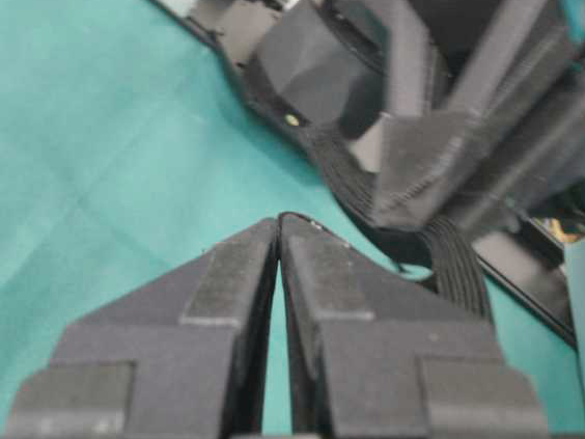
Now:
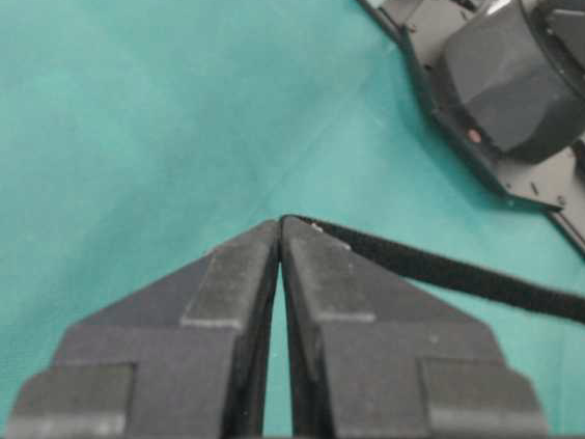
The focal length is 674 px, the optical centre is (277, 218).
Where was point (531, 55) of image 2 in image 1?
[325, 40]
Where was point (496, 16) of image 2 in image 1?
[292, 10]
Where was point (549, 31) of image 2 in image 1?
[339, 16]
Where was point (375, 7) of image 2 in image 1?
[184, 17]
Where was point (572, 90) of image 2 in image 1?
[367, 66]
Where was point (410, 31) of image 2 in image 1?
[219, 35]
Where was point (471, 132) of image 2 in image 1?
[288, 117]
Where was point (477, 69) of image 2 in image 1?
[285, 60]
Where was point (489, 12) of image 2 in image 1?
[287, 8]
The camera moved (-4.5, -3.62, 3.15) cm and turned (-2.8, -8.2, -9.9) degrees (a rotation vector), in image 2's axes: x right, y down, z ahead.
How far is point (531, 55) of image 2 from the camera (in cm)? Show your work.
Match in image 1: (325, 40)
Lens distortion: small
With the camera's turn undone = (325, 40) rotated by (2.8, 8.2, 9.9) degrees = (459, 20)
Parallax in x = 459 - 531 = -72 px
Pixels from centre = 459 - 277 = 182 px
Depth = (focal length · move right - pixels from centre · move ahead) / parallax = (674 · (-4.5) - 182 · 3.15) / (-72) = (-3033 - 573.3) / (-72) = -3606.3 / (-72) = 50.1 cm
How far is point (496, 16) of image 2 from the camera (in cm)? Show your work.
Match in image 1: (292, 10)
Lens distortion: small
With the camera's turn undone = (292, 10) rotated by (2.8, 8.2, 9.9) degrees = (430, -16)
Parallax in x = 430 - 496 = -66 px
Pixels from centre = 430 - 277 = 153 px
Depth = (focal length · move right - pixels from centre · move ahead) / parallax = (674 · (-4.5) - 153 · 3.15) / (-66) = (-3033 - 481.95) / (-66) = -3514.95 / (-66) = 53.3 cm
